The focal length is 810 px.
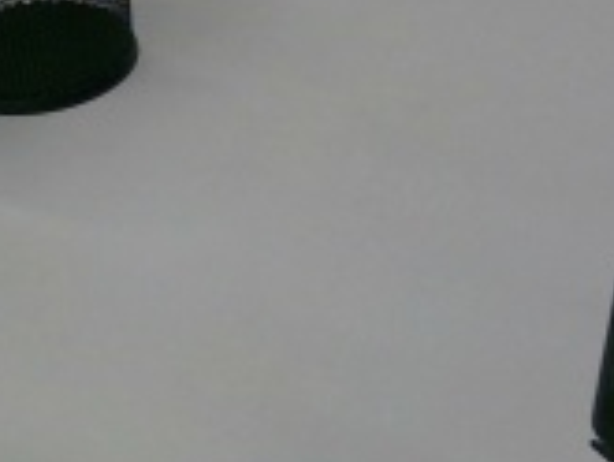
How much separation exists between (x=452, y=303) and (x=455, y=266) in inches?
0.59

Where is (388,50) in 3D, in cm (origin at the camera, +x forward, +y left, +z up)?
(33.3, -3.1, 7.1)

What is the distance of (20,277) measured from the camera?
0.23m

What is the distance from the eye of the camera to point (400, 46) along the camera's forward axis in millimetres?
335

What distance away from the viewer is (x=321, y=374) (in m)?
0.20

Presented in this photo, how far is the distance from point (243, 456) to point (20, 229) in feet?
0.35

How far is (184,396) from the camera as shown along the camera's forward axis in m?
0.20

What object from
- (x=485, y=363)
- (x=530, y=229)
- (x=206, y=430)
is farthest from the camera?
(x=530, y=229)

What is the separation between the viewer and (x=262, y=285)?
0.23m

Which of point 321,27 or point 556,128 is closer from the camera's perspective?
point 556,128

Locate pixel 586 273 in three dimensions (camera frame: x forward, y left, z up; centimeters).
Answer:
(23.9, -7.5, -1.2)

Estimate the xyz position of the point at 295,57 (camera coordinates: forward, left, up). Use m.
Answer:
(0.326, 0.006, 0.068)

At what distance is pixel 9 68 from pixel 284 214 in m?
0.12

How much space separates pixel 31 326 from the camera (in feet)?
0.69

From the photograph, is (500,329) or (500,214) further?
(500,214)

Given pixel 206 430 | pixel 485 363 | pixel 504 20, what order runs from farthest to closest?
1. pixel 504 20
2. pixel 485 363
3. pixel 206 430

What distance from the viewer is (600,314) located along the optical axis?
0.23 m

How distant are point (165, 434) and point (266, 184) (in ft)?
0.33

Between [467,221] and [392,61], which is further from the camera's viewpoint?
[392,61]

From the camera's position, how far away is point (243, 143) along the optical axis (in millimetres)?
280

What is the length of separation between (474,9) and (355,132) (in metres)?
0.11

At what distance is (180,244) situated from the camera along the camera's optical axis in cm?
24.0
